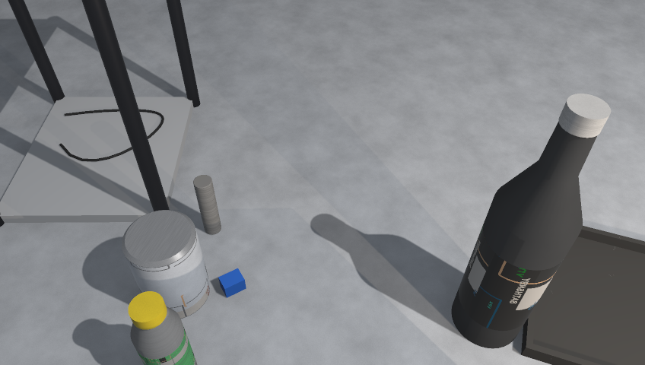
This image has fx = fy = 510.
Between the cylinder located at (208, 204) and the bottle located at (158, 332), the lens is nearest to the bottle.
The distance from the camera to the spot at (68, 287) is 23.6 in.
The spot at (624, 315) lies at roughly 22.9 in from the camera.
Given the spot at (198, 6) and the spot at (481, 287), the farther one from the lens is the spot at (198, 6).
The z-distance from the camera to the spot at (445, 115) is 32.9 in.
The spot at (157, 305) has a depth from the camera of 17.3 in.
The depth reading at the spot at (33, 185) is 27.3 in.
